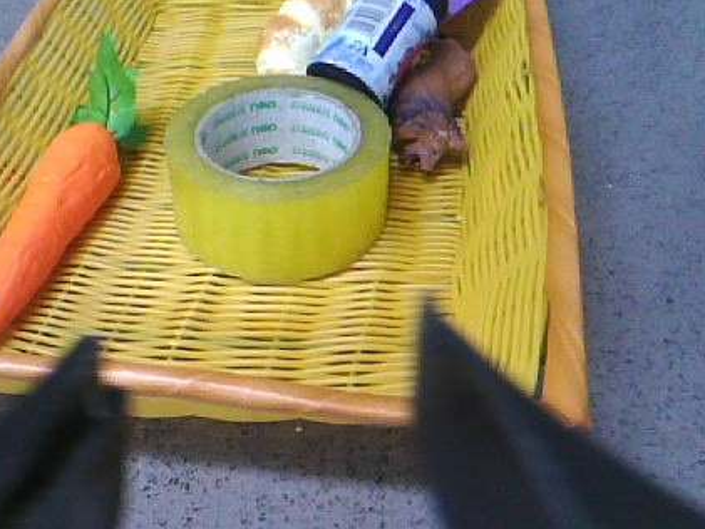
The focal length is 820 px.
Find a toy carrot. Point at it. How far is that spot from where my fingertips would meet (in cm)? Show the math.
Where the fingertips would meet: pixel (268, 390), depth ≈ 11.7 cm
Toy carrot: pixel (72, 183), depth ≈ 41.1 cm
Forward = object depth - fingertip depth = 41.1 - 11.7 = 29.4 cm
Right of the fingertips ≈ -9.0 cm
Down from the fingertips ≈ -2.3 cm
Total distance = √(forward² + right² + down²) = √(29.4² + (-9.0)² + (-2.3)²) = 30.8 cm
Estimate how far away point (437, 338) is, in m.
0.107
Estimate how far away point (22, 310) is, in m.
0.382
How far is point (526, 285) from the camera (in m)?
0.319
